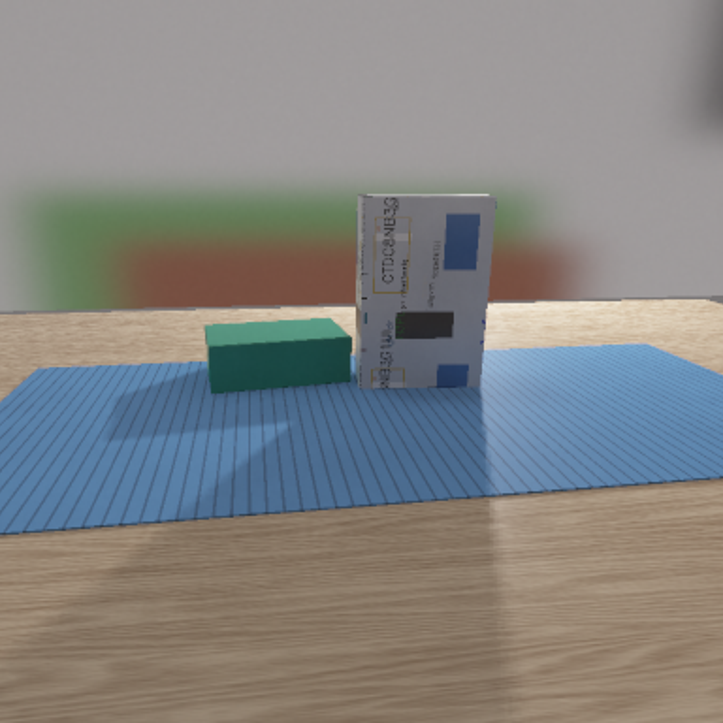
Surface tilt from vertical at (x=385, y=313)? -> 0°.
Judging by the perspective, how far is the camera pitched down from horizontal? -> 18°.
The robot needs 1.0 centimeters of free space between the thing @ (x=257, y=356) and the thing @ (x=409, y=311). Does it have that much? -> No.
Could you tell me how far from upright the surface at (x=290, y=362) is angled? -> 0°.
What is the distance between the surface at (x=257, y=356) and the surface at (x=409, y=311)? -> 13.9 centimeters.
